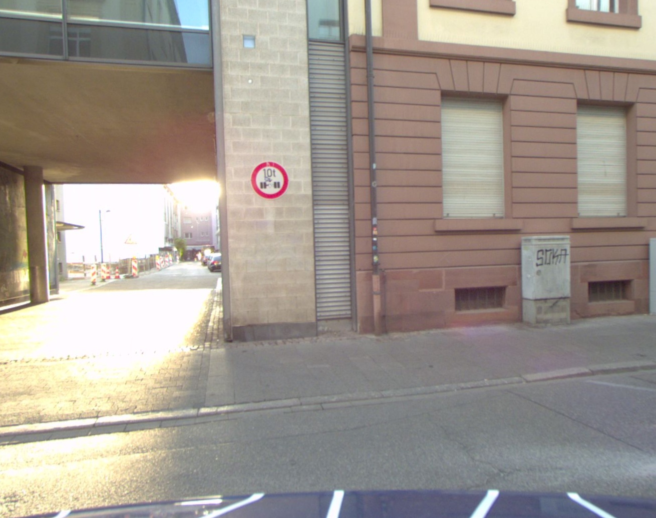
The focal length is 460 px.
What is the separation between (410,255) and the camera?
7.49 m

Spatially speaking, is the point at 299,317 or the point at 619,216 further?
the point at 619,216

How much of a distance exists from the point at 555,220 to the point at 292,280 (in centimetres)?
477

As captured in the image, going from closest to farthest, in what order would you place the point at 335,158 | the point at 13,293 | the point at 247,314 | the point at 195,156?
the point at 247,314 → the point at 335,158 → the point at 195,156 → the point at 13,293

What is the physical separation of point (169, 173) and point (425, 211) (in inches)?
429

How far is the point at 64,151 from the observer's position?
11878 mm

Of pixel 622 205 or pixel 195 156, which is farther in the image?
pixel 195 156

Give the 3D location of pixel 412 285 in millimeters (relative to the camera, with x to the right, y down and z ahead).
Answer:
(1388, 424, 7409)

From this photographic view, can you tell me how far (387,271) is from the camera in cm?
736

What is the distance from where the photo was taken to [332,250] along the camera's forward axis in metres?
7.38

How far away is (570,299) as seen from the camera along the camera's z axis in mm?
8059

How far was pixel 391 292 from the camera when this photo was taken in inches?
290

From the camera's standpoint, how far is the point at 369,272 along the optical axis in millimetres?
7292

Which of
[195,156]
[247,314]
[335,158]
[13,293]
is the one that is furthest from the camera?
[13,293]

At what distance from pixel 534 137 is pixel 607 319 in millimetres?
3576

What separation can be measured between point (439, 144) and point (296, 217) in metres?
2.66

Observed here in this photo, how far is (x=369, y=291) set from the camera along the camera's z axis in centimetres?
726

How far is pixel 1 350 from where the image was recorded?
25.4 feet

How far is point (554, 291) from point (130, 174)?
13.6 metres

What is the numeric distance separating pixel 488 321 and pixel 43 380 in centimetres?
668

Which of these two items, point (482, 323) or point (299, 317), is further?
point (482, 323)

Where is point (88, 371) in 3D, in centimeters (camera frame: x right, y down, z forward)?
(-320, 151, 620)

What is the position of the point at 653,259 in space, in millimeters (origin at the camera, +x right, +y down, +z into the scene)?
(6104, 9, 8377)
